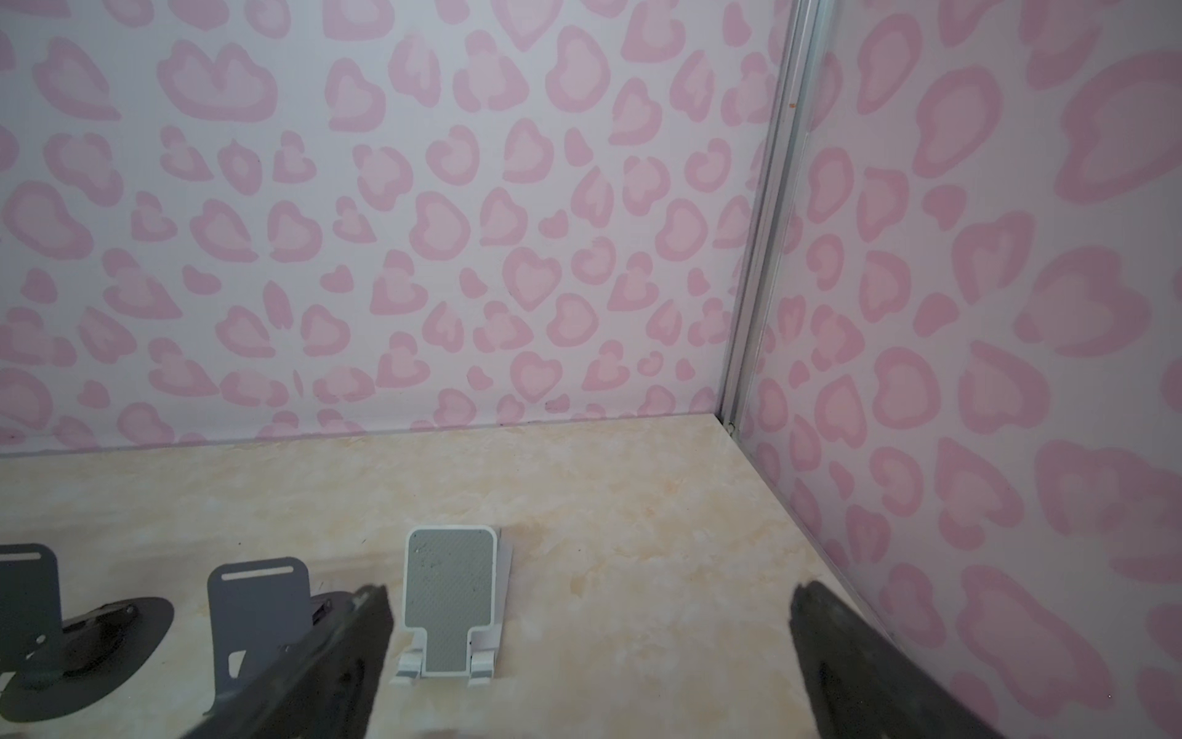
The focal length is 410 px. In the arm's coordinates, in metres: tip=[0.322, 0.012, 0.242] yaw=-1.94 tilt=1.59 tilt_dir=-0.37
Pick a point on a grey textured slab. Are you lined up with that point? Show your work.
Grey textured slab: at (449, 555)
Spot straight below the gripper: below the picture
Gap right in the picture ~ -0.093 m
Gap up in the picture ~ 0.153 m
Picture right, in the arm's axes = (cos(yaw), sin(yaw)) = (cos(-1.94), sin(-1.94)) = (-0.361, -0.933)
Picture up, in the arm's axes = (-sin(yaw), cos(yaw)) = (0.933, -0.361)
Move = gap right * picture right + gap up * picture up = -0.093 * (-0.361, -0.933) + 0.153 * (0.933, -0.361) = (0.176, 0.032) m
Target = tip + move = (0.322, 0.012) + (0.176, 0.032) = (0.498, 0.044) m
Length of the move = sqrt(0.176**2 + 0.032**2) = 0.179 m
Lined up (within 0.02 m)? 0.179 >= 0.02, so no
